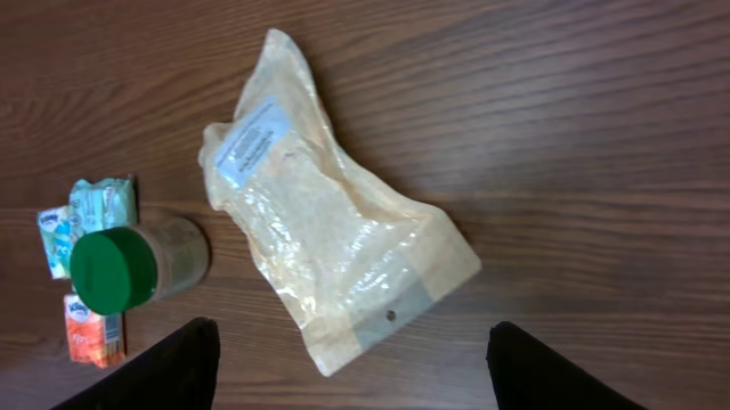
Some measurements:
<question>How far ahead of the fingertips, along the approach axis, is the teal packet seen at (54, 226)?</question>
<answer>0.257 m</answer>
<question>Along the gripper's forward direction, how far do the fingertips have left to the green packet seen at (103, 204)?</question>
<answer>0.254 m</answer>
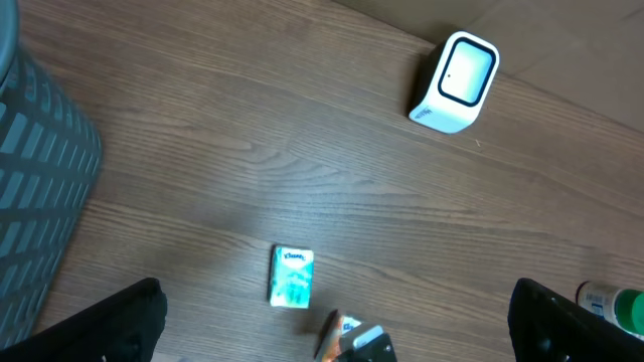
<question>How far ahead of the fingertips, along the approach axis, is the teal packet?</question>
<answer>0.254 m</answer>
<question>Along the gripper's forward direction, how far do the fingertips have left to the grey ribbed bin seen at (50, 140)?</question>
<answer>0.164 m</answer>
